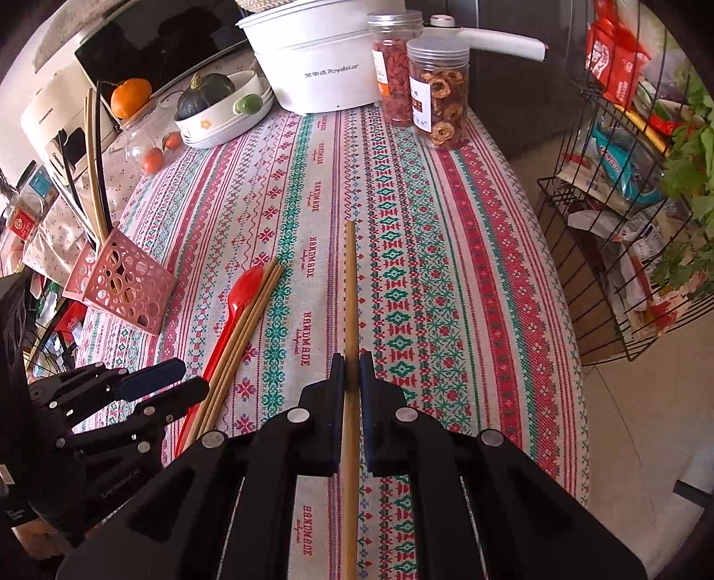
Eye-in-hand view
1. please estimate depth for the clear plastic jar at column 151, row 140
0.337 metres.
